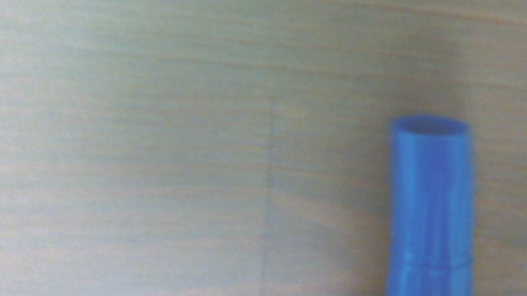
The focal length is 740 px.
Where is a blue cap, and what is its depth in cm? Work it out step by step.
Pixel: (430, 233)
Opposite edges: (390, 235), (473, 239)
Size in pixels = √((473 − 390)² + (239 − 235)²) = 83 px
True size ≈ 1.4 cm
Depth = focal length × true size ÷ size in pixels = 740 × 1.4 ÷ 83 = 12.5 cm
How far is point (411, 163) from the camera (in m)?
0.128
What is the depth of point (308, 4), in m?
0.130
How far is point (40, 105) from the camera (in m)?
0.135
